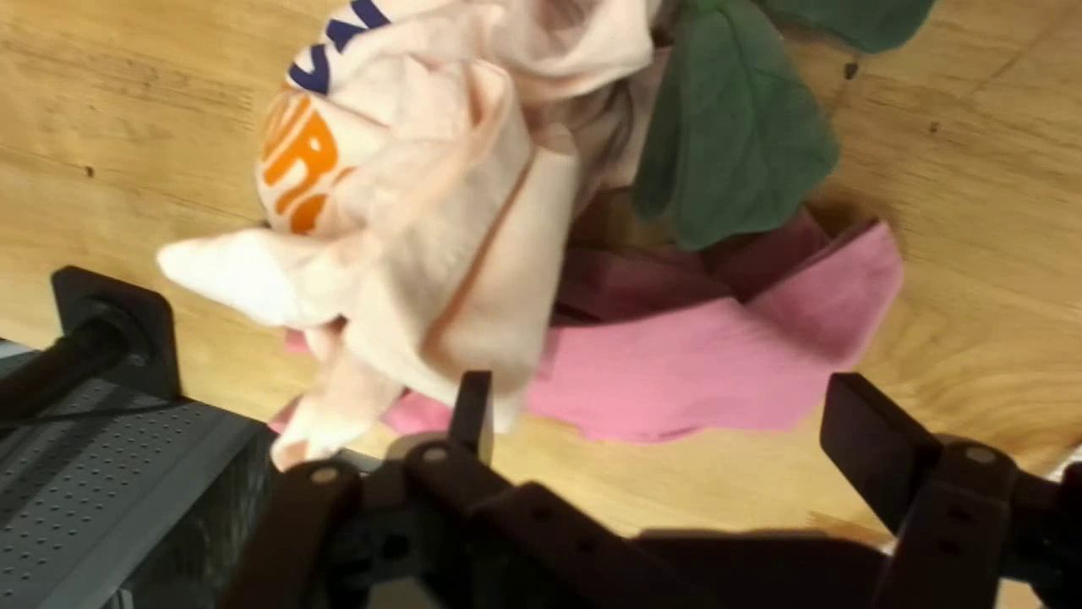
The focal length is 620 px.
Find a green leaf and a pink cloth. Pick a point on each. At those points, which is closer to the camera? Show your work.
Green leaf: at (741, 146), depth ~ 19.7 cm
Pink cloth: at (712, 349), depth ~ 24.6 cm
Depths: 19.7 < 24.6
Answer: green leaf
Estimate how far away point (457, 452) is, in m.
0.115
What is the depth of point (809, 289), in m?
0.247
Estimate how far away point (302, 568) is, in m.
0.085
